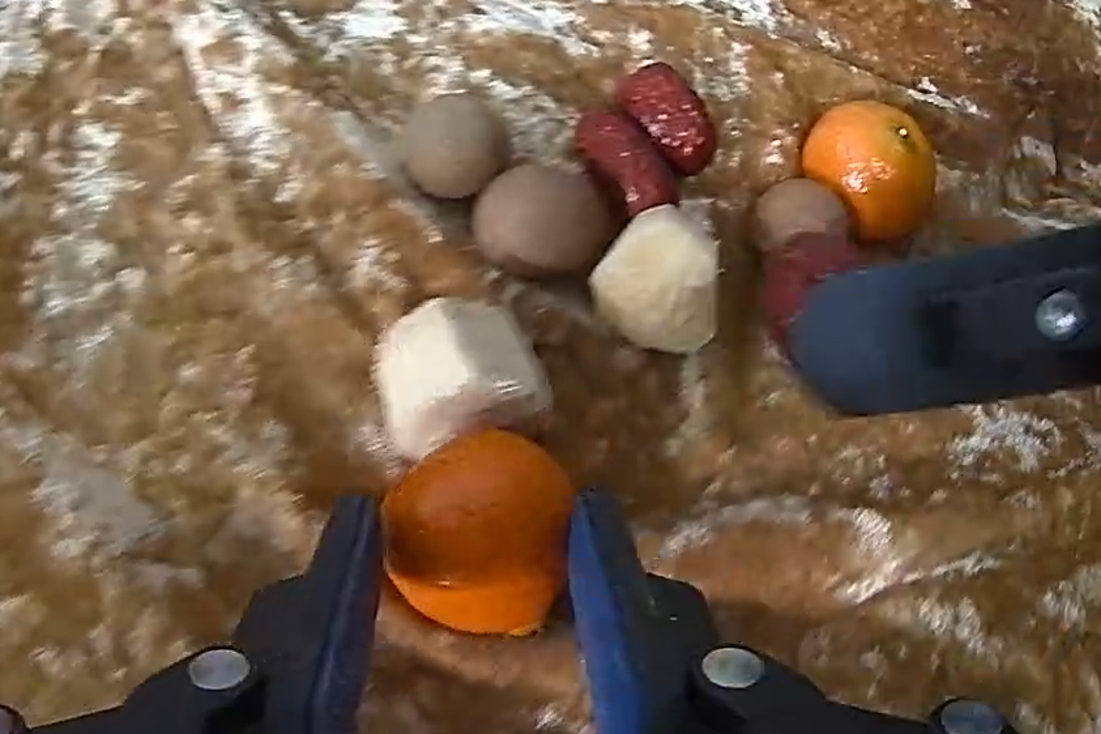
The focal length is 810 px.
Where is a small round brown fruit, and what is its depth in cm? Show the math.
Position in the image: (545, 220)
Endpoints: (472, 220), (614, 220)
Size in the image = 614 - 472 = 142 px
Actual size ≈ 3.0 cm
Distance from the camera = focal length × actual size / size in the image = 810 × 3.0 / 142 = 17.1 cm
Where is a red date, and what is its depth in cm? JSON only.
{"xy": [653, 95], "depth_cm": 17.5}
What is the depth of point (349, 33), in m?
0.189
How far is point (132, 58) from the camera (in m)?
0.181
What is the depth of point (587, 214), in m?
0.162
